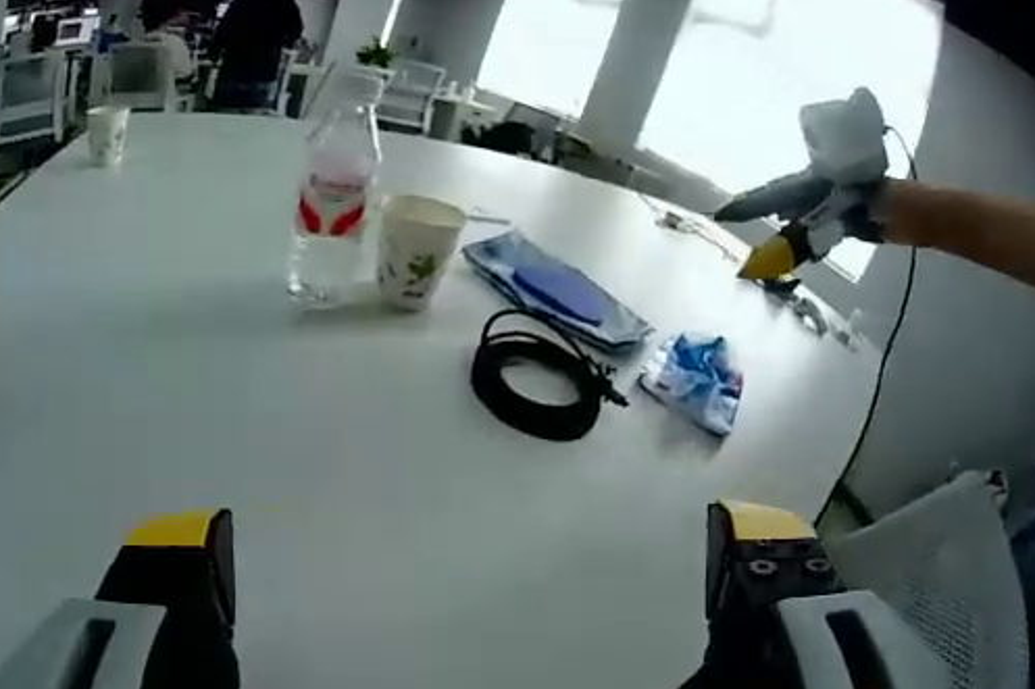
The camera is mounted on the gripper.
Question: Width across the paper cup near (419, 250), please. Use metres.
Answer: Around 0.057m

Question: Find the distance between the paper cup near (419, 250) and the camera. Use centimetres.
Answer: Around 33.5cm

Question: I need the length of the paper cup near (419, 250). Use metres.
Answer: Around 0.100m

